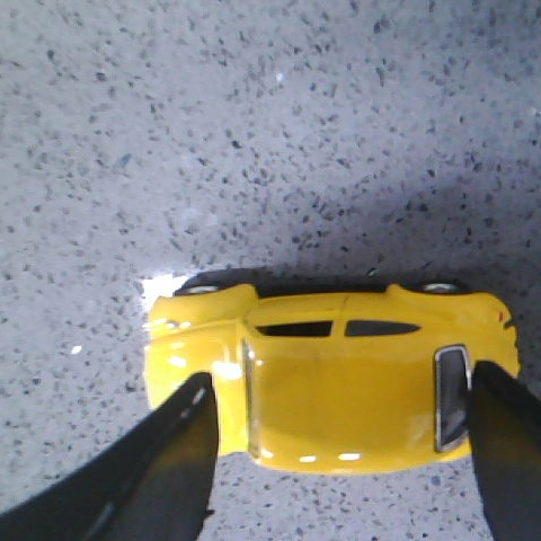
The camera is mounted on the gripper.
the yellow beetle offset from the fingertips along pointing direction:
1.5 centimetres
